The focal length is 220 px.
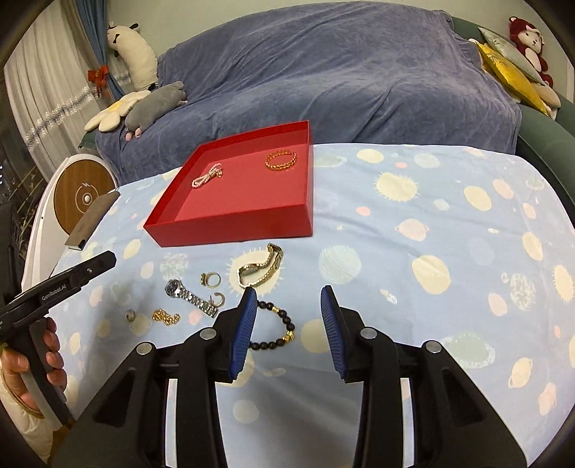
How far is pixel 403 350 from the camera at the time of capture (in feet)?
0.227

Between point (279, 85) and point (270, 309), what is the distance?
954 mm

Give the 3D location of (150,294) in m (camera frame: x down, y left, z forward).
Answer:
(0.083, 0.188, 0.252)

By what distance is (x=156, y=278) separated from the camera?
270 millimetres

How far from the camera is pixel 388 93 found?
631 millimetres

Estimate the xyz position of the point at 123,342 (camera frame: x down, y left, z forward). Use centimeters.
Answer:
(14.5, 22.0, 20.8)

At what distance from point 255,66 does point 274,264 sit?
3.819ft

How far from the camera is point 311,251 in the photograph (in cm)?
24.8

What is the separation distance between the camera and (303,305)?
208 millimetres

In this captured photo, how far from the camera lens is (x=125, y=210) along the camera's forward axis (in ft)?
1.410

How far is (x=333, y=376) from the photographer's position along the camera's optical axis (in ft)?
0.512

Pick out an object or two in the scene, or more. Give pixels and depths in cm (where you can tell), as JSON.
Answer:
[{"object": "blue-covered sofa", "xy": [323, 72], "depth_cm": 83.0}, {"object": "gold chain", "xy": [166, 317]}, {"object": "silver watch", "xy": [191, 297], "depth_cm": 23.6}, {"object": "red tray", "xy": [234, 227], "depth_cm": 25.7}, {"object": "black bead bracelet", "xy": [279, 329]}, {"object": "brown case", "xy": [92, 220]}]

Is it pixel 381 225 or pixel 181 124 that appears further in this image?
pixel 181 124

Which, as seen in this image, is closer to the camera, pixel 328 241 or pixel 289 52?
pixel 328 241

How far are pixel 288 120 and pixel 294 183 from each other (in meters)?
0.542

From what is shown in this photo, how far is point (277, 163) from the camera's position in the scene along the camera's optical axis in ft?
1.252

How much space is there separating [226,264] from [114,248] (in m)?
0.285

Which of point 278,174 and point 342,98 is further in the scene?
point 342,98
